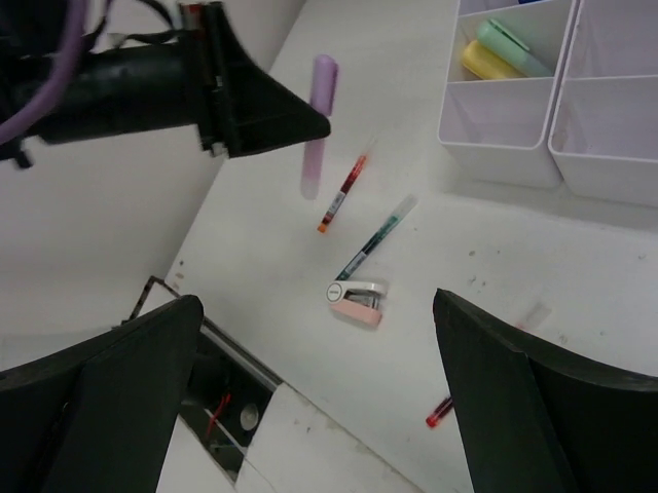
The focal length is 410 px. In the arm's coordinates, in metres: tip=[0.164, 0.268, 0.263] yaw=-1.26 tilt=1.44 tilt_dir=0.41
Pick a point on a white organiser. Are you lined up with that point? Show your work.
White organiser: pixel (495, 125)
Where the gripper would land, going straight down: (520, 395)
Gap right in the image ≈ 0.046 m, after correcting for the viewing angle (in raw pixels, the point is left of the landing spot)
Gap up in the image ≈ 0.230 m
Image right, in the arm's axes = (cos(yaw), sin(yaw)) = (cos(-1.26), sin(-1.26)) = (0.306, -0.952)
Image up, in the arm's axes = (-sin(yaw), cos(yaw)) = (0.952, 0.306)
Move = gap right × image right + gap up × image up = 0.046 × (0.306, -0.952) + 0.230 × (0.952, 0.306) = (0.233, 0.027) m
Goal = tip + move = (0.164, 0.268) + (0.233, 0.027) = (0.397, 0.295) m
Length of the move = √(0.233² + 0.027²) = 0.235 m
Lined up (within 0.02 m)? 0.235 ≥ 0.02, so no
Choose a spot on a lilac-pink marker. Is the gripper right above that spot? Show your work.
Lilac-pink marker: pixel (325, 67)
Where the gripper would land, going straight down: (520, 395)
Gap right in the image ≈ -0.032 m
Gap up in the image ≈ 0.216 m
Image right, in the arm's axes = (cos(yaw), sin(yaw)) = (cos(-1.26), sin(-1.26)) = (0.306, -0.952)
Image up, in the arm's axes = (-sin(yaw), cos(yaw)) = (0.952, 0.306)
Move = gap right × image right + gap up × image up = -0.032 × (0.306, -0.952) + 0.216 × (0.952, 0.306) = (0.196, 0.097) m
Goal = tip + move = (0.164, 0.268) + (0.196, 0.097) = (0.360, 0.365) m
Length of the move = √(0.196² + 0.097²) = 0.219 m
Lined up (within 0.02 m)? 0.219 ≥ 0.02, so no
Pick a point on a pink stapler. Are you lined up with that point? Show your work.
Pink stapler: pixel (353, 298)
Where the gripper would land, going straight down: (520, 395)
Gap right in the image ≈ -0.137 m
Gap up in the image ≈ 0.112 m
Image right, in the arm's axes = (cos(yaw), sin(yaw)) = (cos(-1.26), sin(-1.26)) = (0.306, -0.952)
Image up, in the arm's axes = (-sin(yaw), cos(yaw)) = (0.952, 0.306)
Move = gap right × image right + gap up × image up = -0.137 × (0.306, -0.952) + 0.112 × (0.952, 0.306) = (0.065, 0.165) m
Goal = tip + move = (0.164, 0.268) + (0.065, 0.165) = (0.229, 0.433) m
Length of the move = √(0.065² + 0.165²) = 0.177 m
Lined up (within 0.02 m)? 0.177 ≥ 0.02, so no
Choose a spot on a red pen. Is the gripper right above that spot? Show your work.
Red pen: pixel (442, 411)
Where the gripper would land, going straight down: (520, 395)
Gap right in the image ≈ -0.065 m
Gap up in the image ≈ -0.005 m
Image right, in the arm's axes = (cos(yaw), sin(yaw)) = (cos(-1.26), sin(-1.26)) = (0.306, -0.952)
Image up, in the arm's axes = (-sin(yaw), cos(yaw)) = (0.952, 0.306)
Move = gap right × image right + gap up × image up = -0.065 × (0.306, -0.952) + (-0.005) × (0.952, 0.306) = (-0.025, 0.060) m
Goal = tip + move = (0.164, 0.268) + (-0.025, 0.060) = (0.139, 0.328) m
Length of the move = √((-0.025)² + 0.060²) = 0.065 m
Lined up (within 0.02 m)? 0.065 ≥ 0.02, so no
